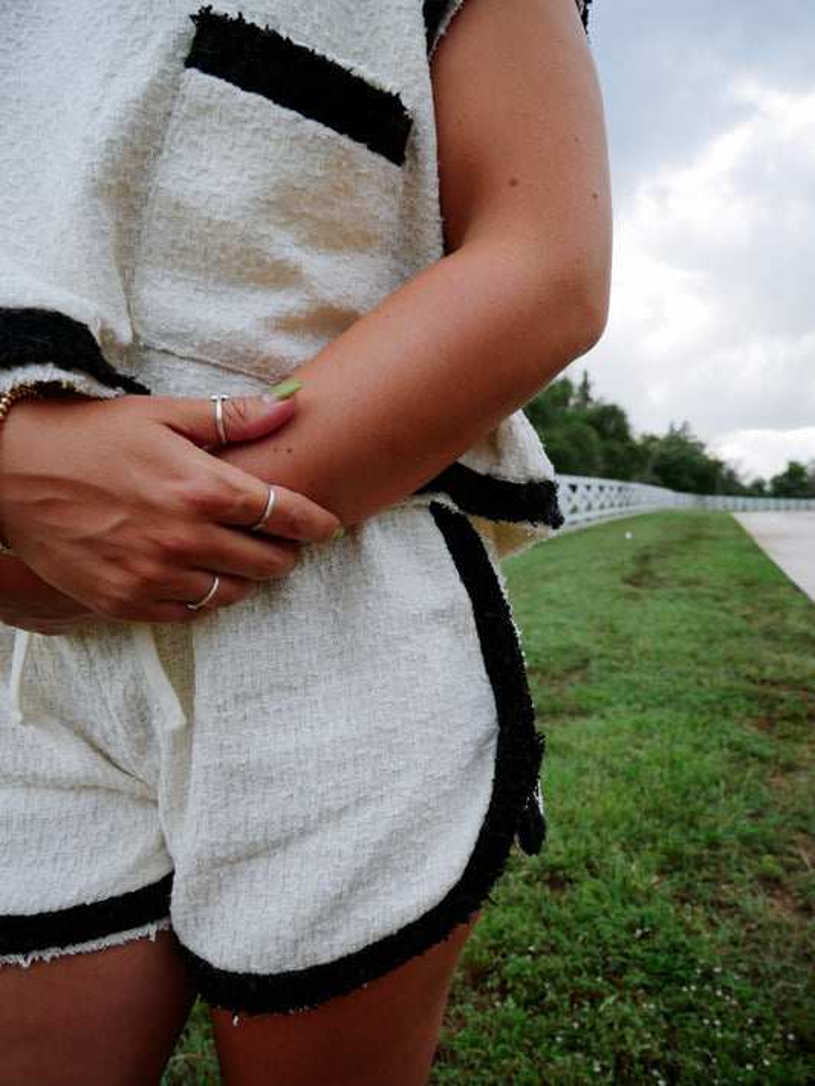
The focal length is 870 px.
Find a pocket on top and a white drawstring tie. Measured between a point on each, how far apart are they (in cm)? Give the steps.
Pocket on top: pixel (266, 202), depth ≈ 38.8 cm
White drawstring tie: pixel (158, 676), depth ≈ 40.4 cm
Gap in the image plane ≈ 22.0 cm
Depth gap = 40.4 - 38.8 = 1.6 cm
Straight-line distance = sqrt(gap in the image plane^2 + depth gap^2) = sqrt(22.0^2 + 1.6^2) = 22.1 cm
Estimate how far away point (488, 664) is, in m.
0.430
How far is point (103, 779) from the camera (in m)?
0.426
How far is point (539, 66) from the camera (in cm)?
39.3
